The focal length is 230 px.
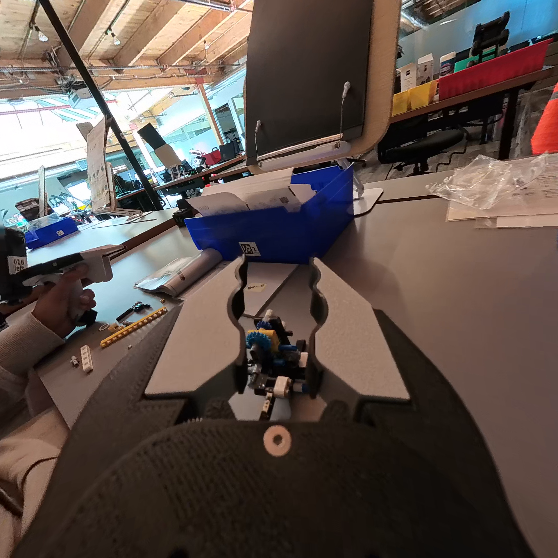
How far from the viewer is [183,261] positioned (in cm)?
56.0

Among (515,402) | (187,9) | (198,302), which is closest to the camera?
(198,302)

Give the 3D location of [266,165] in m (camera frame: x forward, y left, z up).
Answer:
(0.516, 0.027, 0.250)

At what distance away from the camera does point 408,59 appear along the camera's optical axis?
4.80m

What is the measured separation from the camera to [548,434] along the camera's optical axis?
0.444ft

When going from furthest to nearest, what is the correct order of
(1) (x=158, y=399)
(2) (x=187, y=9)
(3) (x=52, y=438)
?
(2) (x=187, y=9) > (3) (x=52, y=438) > (1) (x=158, y=399)

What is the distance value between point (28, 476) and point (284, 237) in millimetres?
368

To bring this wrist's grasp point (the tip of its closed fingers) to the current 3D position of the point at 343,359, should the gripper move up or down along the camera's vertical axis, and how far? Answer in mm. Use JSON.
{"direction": "down", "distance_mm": 39}

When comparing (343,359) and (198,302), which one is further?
(198,302)

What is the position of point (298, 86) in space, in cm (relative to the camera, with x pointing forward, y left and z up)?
(44.6, -3.7, 36.7)

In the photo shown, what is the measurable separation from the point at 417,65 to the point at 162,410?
2.23 meters

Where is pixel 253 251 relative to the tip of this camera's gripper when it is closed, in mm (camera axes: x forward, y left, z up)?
(279, 47, 36)

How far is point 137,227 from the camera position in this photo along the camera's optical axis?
3.405 ft

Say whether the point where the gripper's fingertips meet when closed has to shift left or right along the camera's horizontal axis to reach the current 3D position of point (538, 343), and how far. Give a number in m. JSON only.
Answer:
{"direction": "right", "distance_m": 0.197}

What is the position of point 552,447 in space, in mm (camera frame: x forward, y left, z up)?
(131, -153, -94)

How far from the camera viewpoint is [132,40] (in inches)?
191.26

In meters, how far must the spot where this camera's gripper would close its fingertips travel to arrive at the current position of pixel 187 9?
6.92

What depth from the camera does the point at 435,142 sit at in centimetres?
186.5

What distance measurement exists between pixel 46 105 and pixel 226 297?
24.860ft

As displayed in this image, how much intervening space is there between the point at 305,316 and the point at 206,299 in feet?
0.65

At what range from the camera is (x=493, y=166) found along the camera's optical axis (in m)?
0.41

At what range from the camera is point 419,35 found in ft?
15.43

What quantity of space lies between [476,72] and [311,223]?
62.47 inches

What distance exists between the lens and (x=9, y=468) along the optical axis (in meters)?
0.22

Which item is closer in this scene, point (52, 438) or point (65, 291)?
point (52, 438)

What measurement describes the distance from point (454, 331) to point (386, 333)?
174 mm
